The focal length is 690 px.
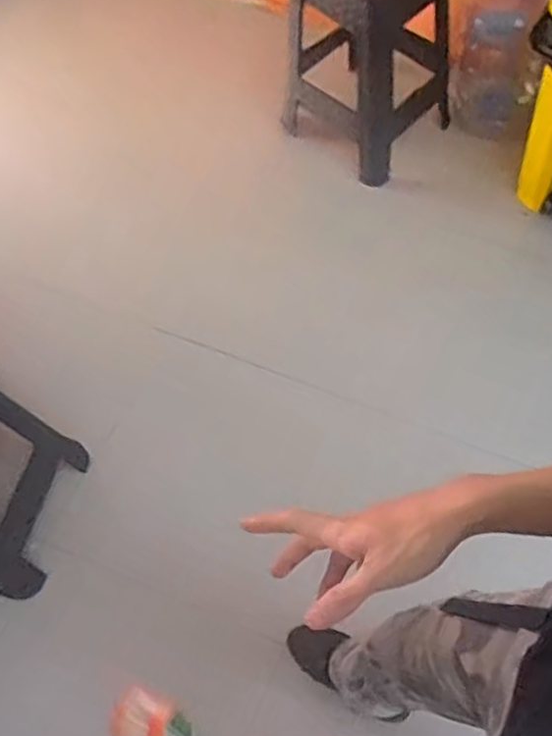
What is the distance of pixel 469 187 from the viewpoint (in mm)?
2177

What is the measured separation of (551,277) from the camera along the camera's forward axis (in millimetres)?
1993

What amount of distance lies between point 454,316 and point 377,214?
1.407ft

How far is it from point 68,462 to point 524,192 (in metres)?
1.438

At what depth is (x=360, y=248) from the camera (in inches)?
95.25

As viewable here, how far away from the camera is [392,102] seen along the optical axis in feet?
6.987

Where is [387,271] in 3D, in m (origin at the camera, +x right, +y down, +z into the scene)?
(0.404, -0.318, 2.407)

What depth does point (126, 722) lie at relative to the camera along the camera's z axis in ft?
1.585

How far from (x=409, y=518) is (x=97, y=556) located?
1334 mm

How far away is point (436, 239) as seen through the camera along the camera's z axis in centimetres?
214.4

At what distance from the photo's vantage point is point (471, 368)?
2268 mm

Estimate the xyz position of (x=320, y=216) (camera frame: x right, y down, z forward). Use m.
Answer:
(0.180, -0.503, 2.474)

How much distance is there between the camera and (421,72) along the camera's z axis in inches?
80.84

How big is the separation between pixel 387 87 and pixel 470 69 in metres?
0.241

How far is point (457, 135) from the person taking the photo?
7.093ft

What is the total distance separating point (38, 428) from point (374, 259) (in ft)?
4.252

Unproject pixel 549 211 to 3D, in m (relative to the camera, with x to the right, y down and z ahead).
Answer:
(0.803, -0.443, 1.974)
